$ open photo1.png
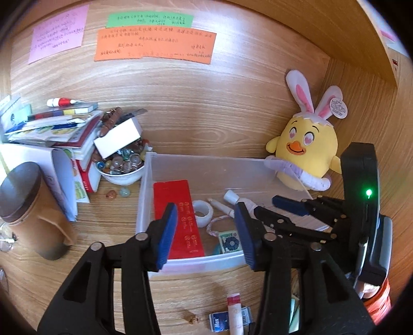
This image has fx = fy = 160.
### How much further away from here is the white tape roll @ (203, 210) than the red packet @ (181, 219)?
3.4 cm

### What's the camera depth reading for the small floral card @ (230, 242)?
18.2 cm

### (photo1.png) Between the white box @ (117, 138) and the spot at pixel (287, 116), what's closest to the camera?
The white box @ (117, 138)

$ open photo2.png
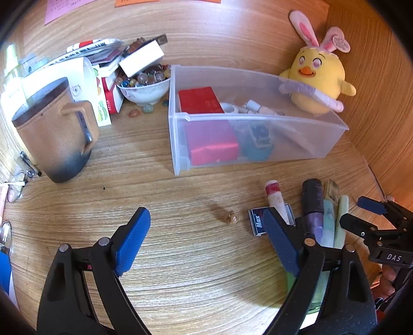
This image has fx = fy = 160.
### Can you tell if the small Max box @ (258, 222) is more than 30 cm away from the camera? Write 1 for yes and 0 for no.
0

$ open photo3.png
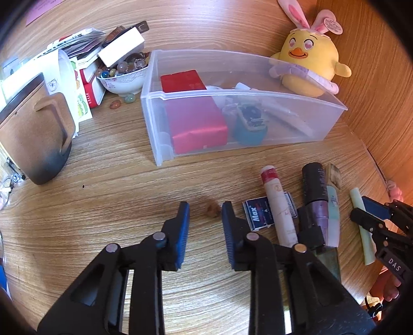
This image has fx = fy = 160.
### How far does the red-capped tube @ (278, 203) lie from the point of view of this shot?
11.5 cm

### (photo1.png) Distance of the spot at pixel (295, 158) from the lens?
28.6 cm

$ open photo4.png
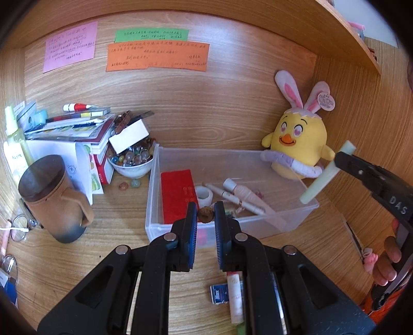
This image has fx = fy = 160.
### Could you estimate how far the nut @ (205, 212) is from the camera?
12.4 cm

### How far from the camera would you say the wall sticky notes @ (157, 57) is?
24.4 cm

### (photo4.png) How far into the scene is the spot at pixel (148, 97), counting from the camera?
29.1 cm

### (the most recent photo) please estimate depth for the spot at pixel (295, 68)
31.6 cm

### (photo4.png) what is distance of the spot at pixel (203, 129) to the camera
37.1 cm

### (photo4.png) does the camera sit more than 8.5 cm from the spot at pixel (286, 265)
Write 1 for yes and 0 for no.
0

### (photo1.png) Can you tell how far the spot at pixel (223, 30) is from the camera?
20.1 cm

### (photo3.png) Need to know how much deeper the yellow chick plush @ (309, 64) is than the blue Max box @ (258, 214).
9.2 cm

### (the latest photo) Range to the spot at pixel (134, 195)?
27.1 cm

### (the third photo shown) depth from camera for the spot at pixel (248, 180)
15.2 cm

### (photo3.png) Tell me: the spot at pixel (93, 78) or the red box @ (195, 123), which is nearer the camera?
The red box @ (195, 123)

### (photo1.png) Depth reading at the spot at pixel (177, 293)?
14.5 cm

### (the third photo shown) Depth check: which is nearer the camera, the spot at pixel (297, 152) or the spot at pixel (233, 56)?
The spot at pixel (297, 152)

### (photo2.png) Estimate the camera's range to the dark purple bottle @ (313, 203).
13.8 cm

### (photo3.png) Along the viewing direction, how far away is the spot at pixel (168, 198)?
13.3 cm

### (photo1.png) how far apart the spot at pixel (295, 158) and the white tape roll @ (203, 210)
21.2 cm

